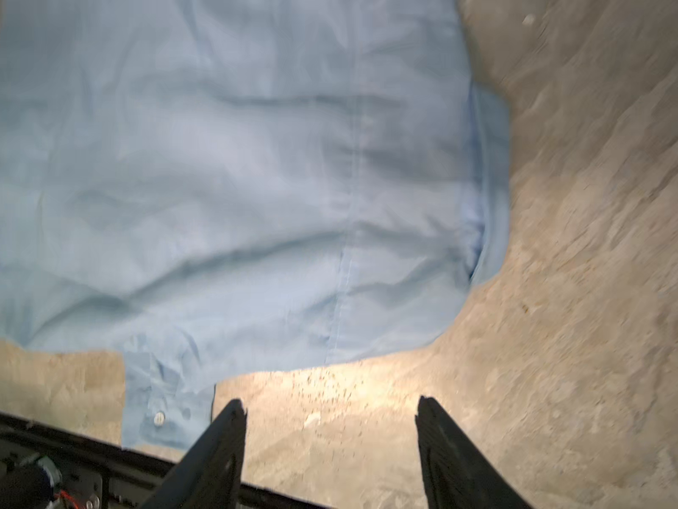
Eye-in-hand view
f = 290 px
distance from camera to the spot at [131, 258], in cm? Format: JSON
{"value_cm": 34.3}
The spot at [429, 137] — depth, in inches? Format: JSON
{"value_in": 10.7}
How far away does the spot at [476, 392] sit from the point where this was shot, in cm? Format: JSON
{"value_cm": 27.2}
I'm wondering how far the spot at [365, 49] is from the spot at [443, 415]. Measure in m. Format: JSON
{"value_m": 0.305}
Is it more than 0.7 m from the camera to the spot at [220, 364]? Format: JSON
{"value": false}
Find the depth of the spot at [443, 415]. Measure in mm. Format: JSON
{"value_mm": 83}
